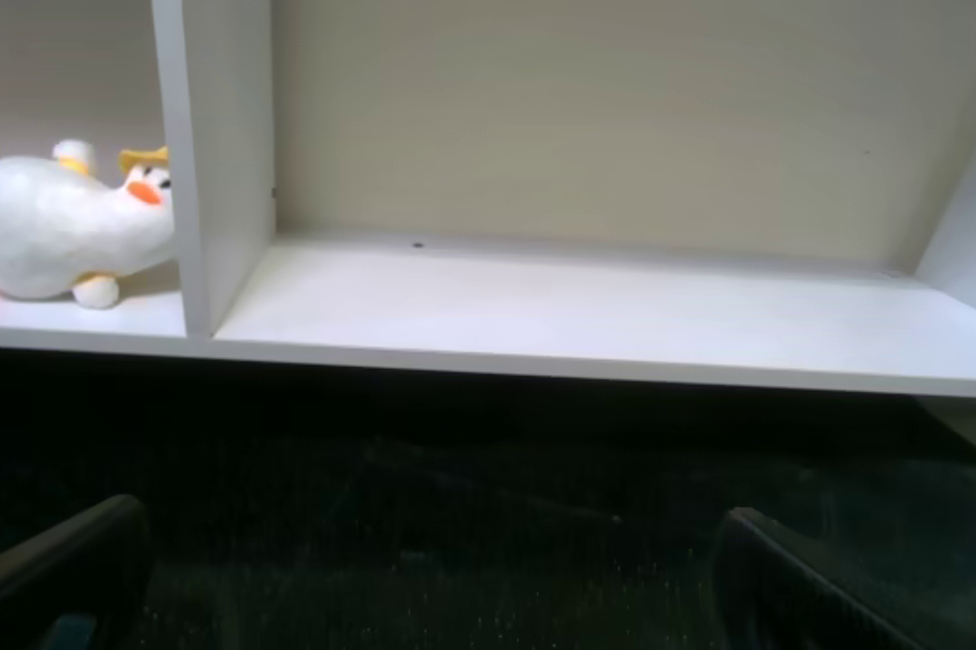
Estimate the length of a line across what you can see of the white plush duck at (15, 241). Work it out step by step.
Physical span ≈ 7.5 cm
Edge pixels: (12, 295), (21, 158)
Span in the image = √((21 - 12)² + (295 - 158)²) = 137 px
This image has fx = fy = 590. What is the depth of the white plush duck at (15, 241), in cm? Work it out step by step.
Depth = focal length · physical span / span in the image = 590 · 7.5 / 137 = 32.3 cm
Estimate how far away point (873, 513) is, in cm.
38.8
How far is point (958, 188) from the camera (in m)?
0.50
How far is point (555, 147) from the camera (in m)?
0.49
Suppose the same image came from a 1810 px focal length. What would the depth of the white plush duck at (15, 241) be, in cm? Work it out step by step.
Depth = focal length · physical span / span in the image = 1810 · 7.5 / 137 = 99.1 cm
